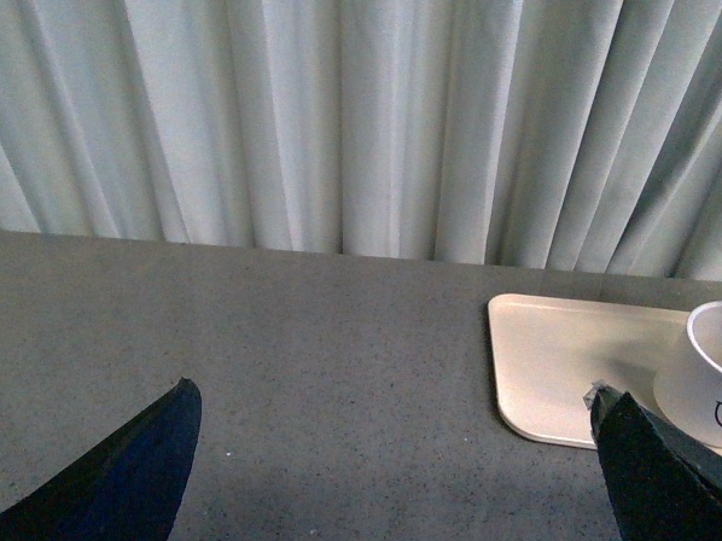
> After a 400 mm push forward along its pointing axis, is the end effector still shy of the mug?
Nope
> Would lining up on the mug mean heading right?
Yep
